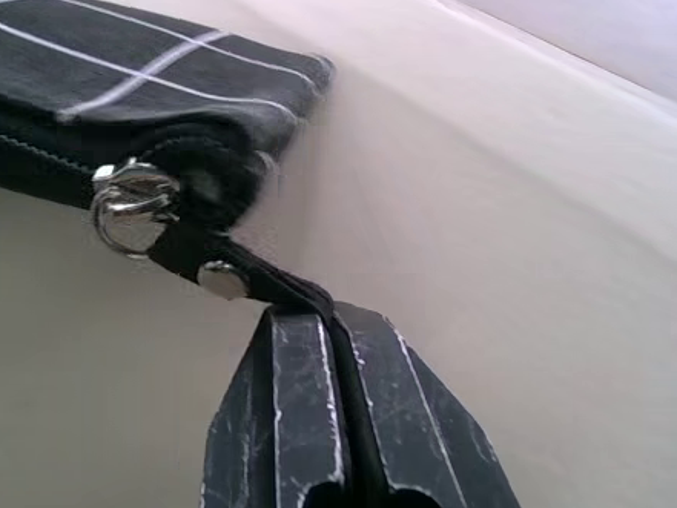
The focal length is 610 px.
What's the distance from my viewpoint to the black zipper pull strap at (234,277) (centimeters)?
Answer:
Around 8.7cm.
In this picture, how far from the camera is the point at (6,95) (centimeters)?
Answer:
Around 8.8cm.
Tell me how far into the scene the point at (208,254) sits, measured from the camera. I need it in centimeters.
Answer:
Around 8.8cm.
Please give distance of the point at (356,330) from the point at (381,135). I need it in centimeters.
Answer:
Around 11.5cm.
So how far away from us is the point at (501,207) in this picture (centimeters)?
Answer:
Around 16.9cm.
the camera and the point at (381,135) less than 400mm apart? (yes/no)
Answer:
Yes.
